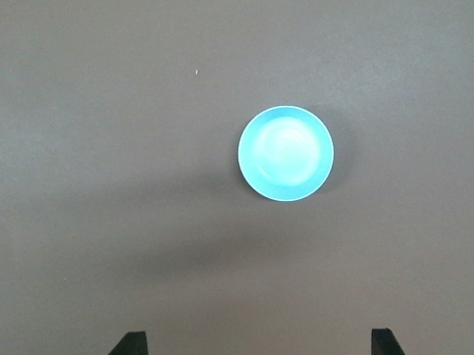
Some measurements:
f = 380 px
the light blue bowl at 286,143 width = 12 centimeters.
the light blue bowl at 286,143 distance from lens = 51 centimeters.
